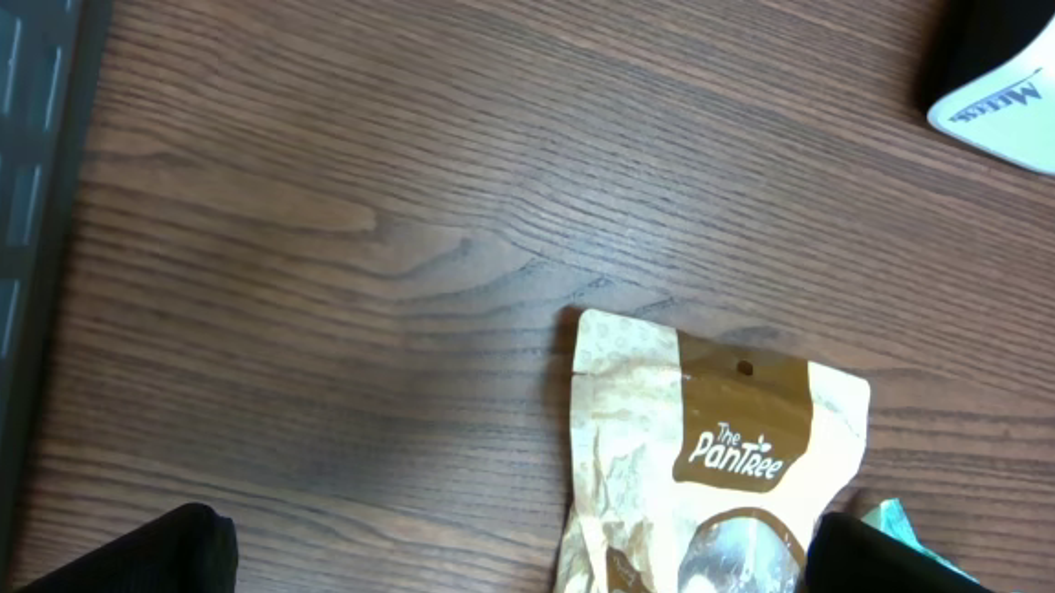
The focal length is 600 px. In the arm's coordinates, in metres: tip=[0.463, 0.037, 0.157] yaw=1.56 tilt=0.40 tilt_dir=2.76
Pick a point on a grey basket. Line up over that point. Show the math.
Grey basket: pixel (11, 48)
Going straight down, the gripper lands at: (453, 376)
Error right in the image ~ -0.122 m
Error up in the image ~ 0.102 m
Image right, in the arm's axes = (cos(yaw), sin(yaw)) = (cos(1.56), sin(1.56)) = (0.011, 1.000)
Image up, in the arm's axes = (-sin(yaw), cos(yaw)) = (-1.000, 0.011)
Move = error right * image right + error up * image up = -0.122 * (0.011, 1.000) + 0.102 * (-1.000, 0.011) = (-0.103, -0.121) m
New position = tip + move = (0.463, 0.037) + (-0.103, -0.121) = (0.360, -0.084) m
Distance to move = sqrt((-0.103)**2 + (-0.121)**2) = 0.159 m
Lined up already (within 0.02 m)? 0.159 >= 0.02, so no
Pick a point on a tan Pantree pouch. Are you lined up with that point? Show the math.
Tan Pantree pouch: pixel (720, 429)
Going straight down, the gripper lands at: (453, 376)
Error right in the image ~ 0.103 m
Error up in the image ~ -0.016 m
Image right, in the arm's axes = (cos(yaw), sin(yaw)) = (cos(1.56), sin(1.56)) = (0.011, 1.000)
Image up, in the arm's axes = (-sin(yaw), cos(yaw)) = (-1.000, 0.011)
Move = error right * image right + error up * image up = 0.103 * (0.011, 1.000) + (-0.016) * (-1.000, 0.011) = (0.017, 0.103) m
New position = tip + move = (0.463, 0.037) + (0.017, 0.103) = (0.480, 0.140) m
Distance to move = sqrt(0.017**2 + 0.103**2) = 0.104 m
Lined up (within 0.02 m)? 0.104 >= 0.02, so no
